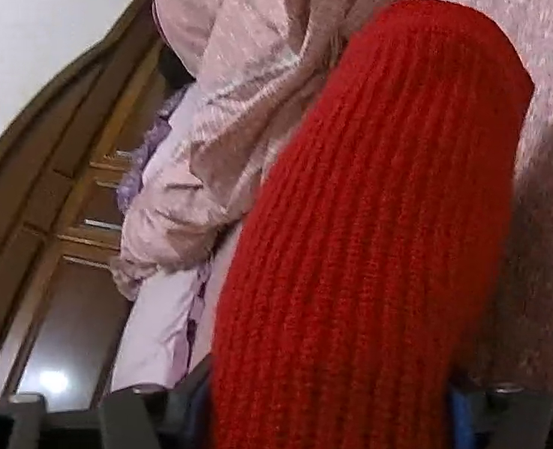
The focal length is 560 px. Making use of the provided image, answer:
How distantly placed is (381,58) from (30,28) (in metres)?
2.052

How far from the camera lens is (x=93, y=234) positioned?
1.466 metres

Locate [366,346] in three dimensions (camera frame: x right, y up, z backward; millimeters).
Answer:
(18, -25, -111)

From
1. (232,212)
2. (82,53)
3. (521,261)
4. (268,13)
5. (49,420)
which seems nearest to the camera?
(49,420)

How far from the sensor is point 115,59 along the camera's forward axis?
1.879m

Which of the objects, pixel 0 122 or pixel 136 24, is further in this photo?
pixel 136 24

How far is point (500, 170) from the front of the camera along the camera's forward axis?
148mm

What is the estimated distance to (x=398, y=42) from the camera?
0.166m

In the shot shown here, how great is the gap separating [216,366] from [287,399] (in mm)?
18

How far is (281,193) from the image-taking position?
0.462 feet

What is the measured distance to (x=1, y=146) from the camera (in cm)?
154.4

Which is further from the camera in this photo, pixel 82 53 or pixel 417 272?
pixel 82 53

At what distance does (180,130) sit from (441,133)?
145.3 cm

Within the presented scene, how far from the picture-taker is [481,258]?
0.132 m

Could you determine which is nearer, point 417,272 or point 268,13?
point 417,272

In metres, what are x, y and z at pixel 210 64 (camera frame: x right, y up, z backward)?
(-0.095, 0.224, -0.762)

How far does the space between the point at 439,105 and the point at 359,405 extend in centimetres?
8.6

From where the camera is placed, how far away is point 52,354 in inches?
50.67

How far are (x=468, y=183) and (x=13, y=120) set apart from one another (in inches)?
68.31

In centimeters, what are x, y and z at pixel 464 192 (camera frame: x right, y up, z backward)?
(4.8, 0.8, -13.6)

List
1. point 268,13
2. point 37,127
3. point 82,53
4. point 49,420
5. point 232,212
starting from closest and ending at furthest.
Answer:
point 49,420
point 268,13
point 232,212
point 37,127
point 82,53

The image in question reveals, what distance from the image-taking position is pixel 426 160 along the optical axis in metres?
0.138

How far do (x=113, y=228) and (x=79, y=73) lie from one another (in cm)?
66.7
